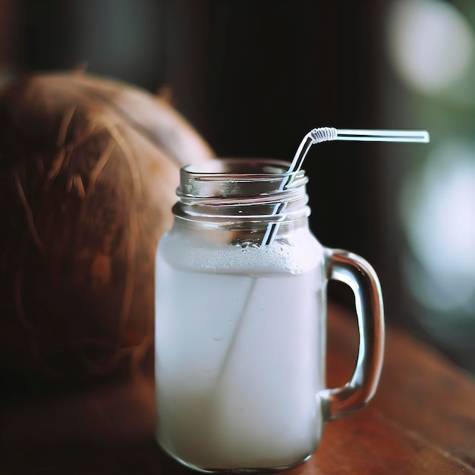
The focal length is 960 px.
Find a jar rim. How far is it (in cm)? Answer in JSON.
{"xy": [240, 168], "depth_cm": 46.7}
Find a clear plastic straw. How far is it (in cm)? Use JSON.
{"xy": [328, 137], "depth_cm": 41.8}
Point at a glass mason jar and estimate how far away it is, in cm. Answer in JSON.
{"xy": [251, 322], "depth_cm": 41.3}
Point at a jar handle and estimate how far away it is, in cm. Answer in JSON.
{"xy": [367, 334], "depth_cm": 43.8}
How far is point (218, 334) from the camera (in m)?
0.414
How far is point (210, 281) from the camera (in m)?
0.411
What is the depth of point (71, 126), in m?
0.477
